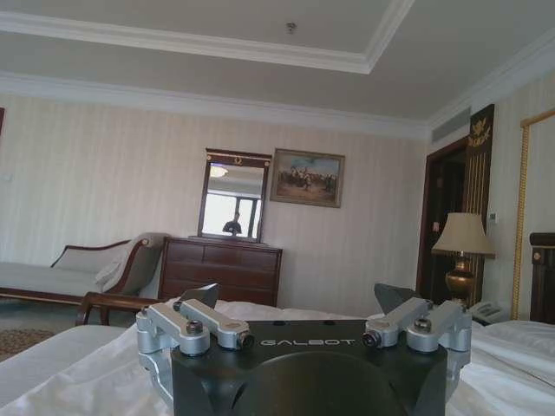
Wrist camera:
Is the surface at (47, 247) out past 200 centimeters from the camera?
yes

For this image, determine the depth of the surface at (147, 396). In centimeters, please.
It's 75.4 centimeters away.

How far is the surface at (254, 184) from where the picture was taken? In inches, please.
148.3 inches from the camera.

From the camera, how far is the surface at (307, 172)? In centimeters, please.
Roughly 382.3 centimeters.

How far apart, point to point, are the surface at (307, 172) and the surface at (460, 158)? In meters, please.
About 1.538 meters.

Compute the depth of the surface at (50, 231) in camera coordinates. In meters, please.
3.686 meters or so.

